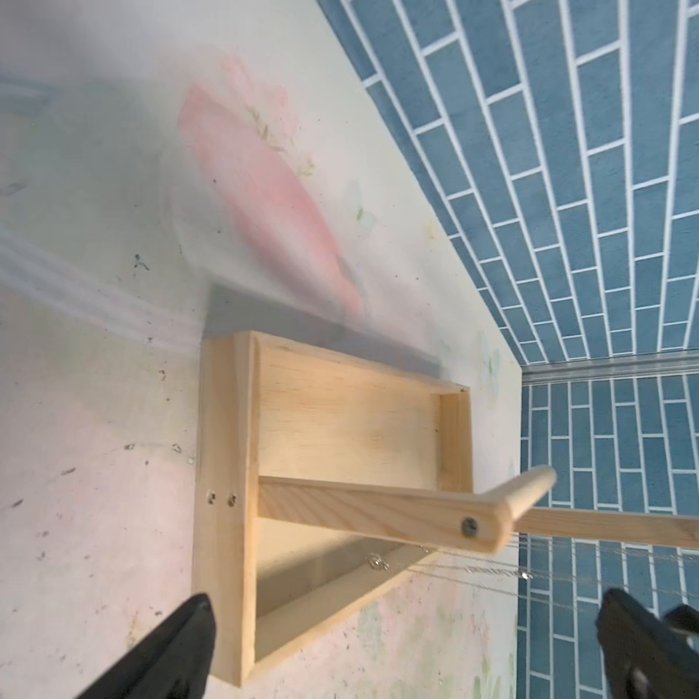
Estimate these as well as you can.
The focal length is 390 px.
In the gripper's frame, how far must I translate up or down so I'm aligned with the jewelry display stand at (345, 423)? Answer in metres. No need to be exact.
You'd move 0.08 metres down.
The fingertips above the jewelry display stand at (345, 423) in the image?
No.
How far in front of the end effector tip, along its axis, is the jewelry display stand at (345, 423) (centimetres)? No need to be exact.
19 centimetres.
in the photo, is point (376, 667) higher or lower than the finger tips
Point (376, 667) is lower in the photo.
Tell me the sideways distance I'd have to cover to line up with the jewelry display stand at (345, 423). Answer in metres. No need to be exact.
Approximately 0.05 metres left.
